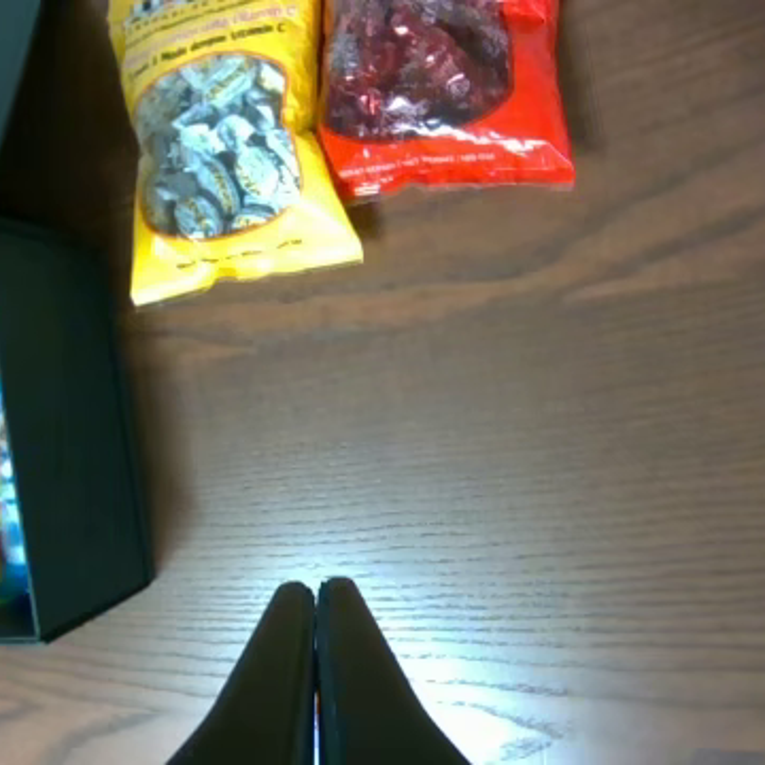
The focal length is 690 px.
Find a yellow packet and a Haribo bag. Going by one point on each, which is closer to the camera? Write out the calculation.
Yellow packet: pixel (239, 213), depth ~ 30.2 cm
Haribo bag: pixel (443, 105), depth ~ 26.2 cm
Depths: 26.2 < 30.2
Closer: Haribo bag
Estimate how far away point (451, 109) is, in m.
0.26
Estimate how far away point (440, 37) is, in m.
0.26
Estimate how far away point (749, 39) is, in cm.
25.0
